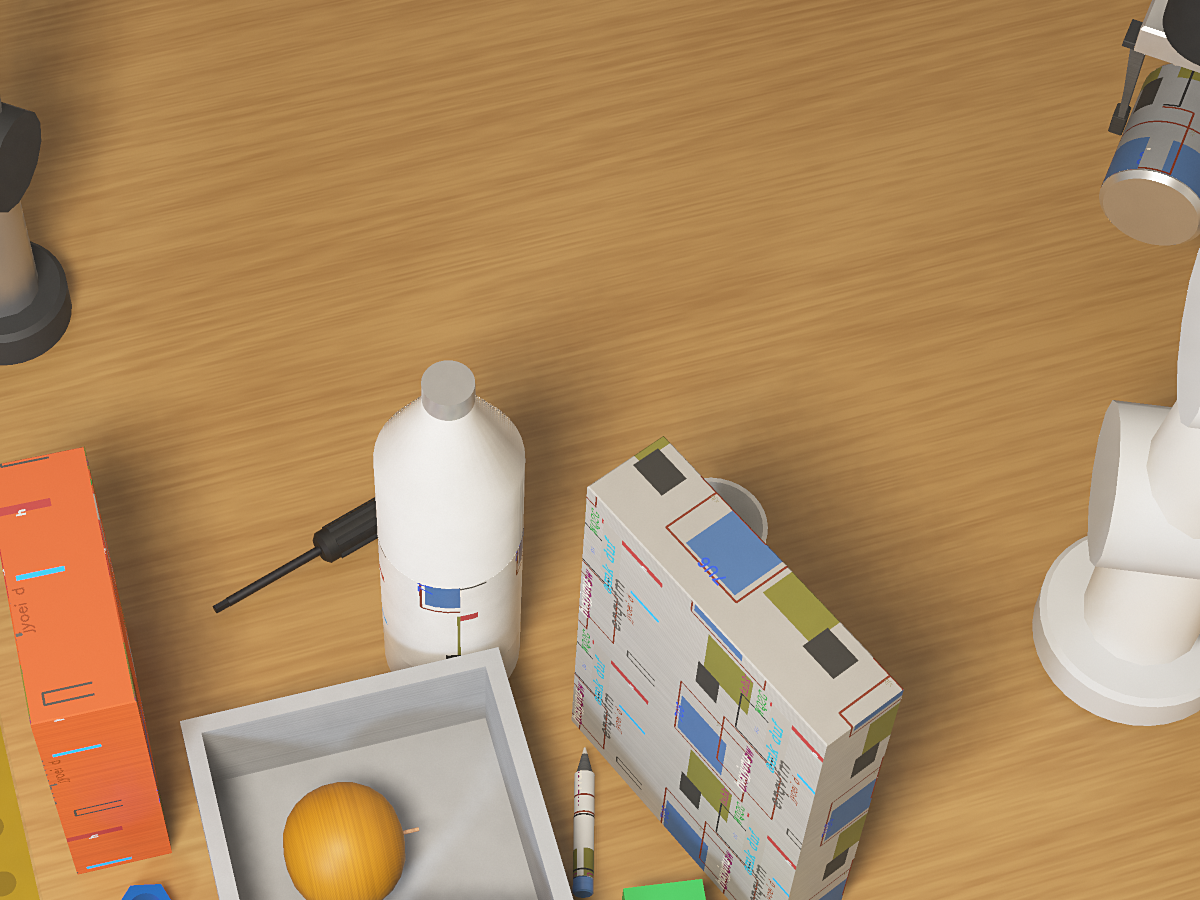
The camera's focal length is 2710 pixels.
### Estimate how far from the lens the can at column 1158, row 162 is.
about 181 centimetres

### Checking: how far is the spot at column 787, row 290 from my camera right now?
about 193 centimetres

### How far away does the bottle at column 449, row 524 sit from the point where this was shot?
about 155 centimetres

### Give the 3D distance separating the screwdriver at column 326, row 546 and the box at column 78, row 662.
about 29 centimetres

### Based on this photo, what's the distance between the bottle at column 449, row 524 and the can at column 1158, row 162?
about 58 centimetres

